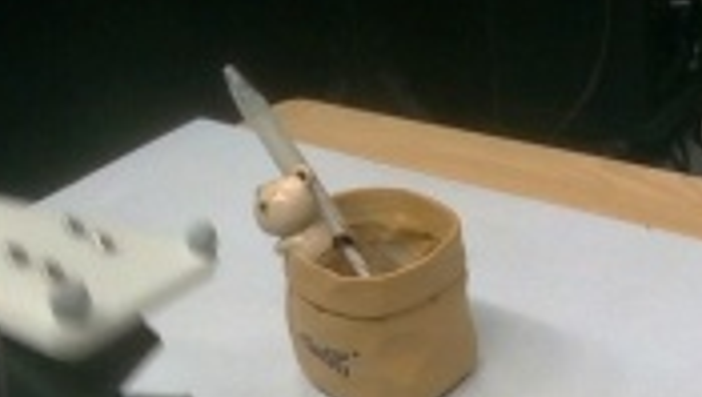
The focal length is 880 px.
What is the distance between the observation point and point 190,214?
58.0 centimetres

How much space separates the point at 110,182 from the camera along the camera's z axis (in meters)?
0.652

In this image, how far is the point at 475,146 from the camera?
64.0 cm

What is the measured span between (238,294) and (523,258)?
0.156m

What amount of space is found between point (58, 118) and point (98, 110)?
6.3 cm

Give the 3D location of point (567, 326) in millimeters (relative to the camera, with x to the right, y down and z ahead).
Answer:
(101, 61, 405)

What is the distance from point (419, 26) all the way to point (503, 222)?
1.268 meters

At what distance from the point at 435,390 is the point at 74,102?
0.853 meters

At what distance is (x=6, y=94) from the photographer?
3.364ft

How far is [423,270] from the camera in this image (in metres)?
0.334

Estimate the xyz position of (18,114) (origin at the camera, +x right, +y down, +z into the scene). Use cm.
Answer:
(-39.1, -9.6, 103.9)

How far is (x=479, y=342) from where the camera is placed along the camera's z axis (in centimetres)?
40.6

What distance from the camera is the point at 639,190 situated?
1.790 feet

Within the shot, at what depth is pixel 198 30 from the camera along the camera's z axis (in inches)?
50.51

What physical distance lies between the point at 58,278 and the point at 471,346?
24.2 centimetres

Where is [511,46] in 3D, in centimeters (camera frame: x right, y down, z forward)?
(29.7, -27.7, 166.5)

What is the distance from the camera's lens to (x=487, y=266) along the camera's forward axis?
464mm
